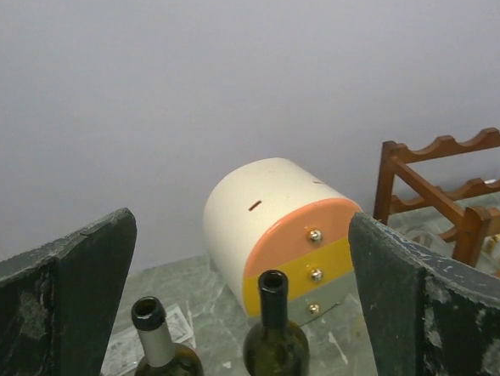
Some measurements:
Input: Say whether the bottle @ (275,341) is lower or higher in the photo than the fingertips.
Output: Lower
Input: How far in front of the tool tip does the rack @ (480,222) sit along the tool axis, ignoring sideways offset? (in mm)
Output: 162 mm
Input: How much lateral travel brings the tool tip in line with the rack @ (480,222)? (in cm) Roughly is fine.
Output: 28 cm to the right
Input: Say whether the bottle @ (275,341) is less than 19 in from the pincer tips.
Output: Yes
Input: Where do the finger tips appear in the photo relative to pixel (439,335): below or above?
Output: Above
